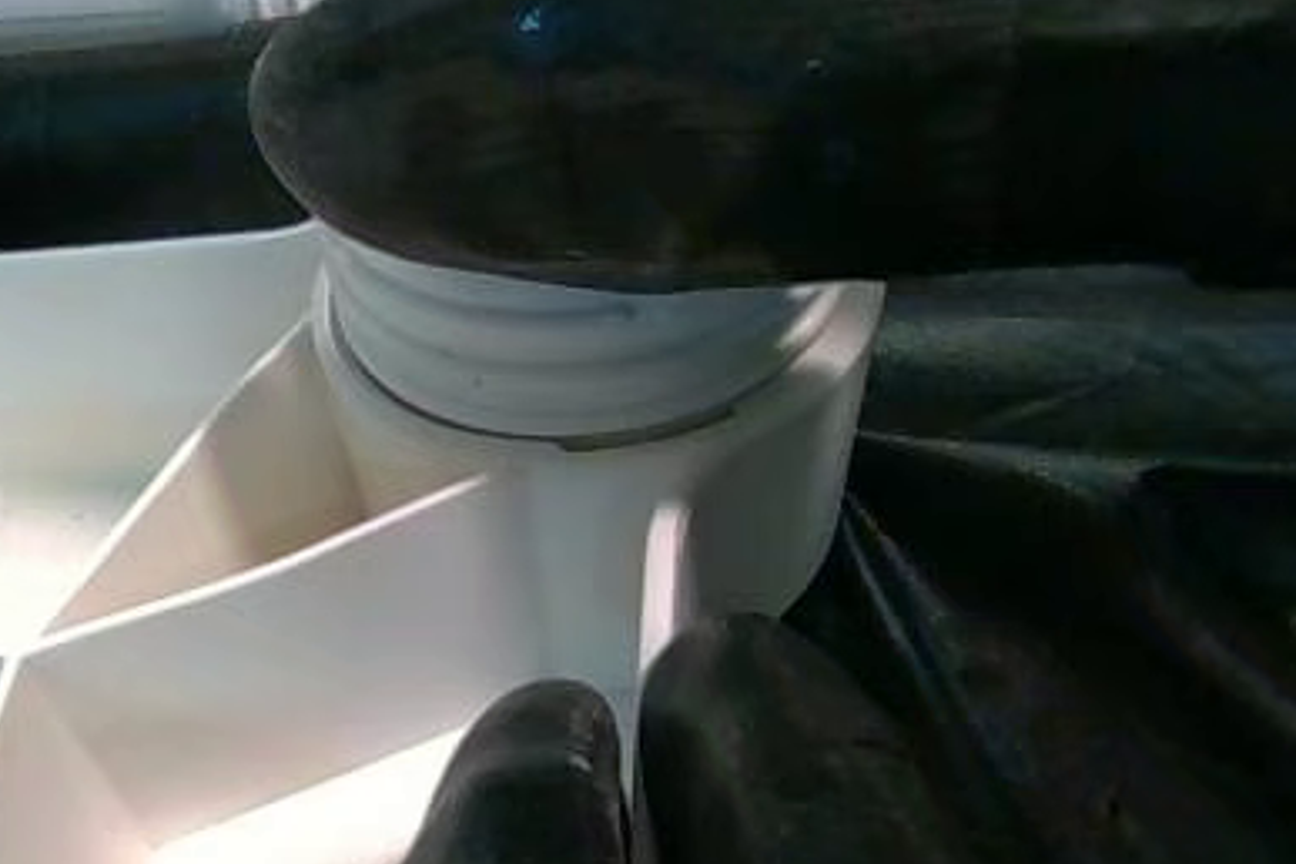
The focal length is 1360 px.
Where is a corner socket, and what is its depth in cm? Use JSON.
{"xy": [584, 426], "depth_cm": 12.2}
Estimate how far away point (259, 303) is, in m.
0.135
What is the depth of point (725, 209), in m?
0.083
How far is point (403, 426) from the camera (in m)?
0.129
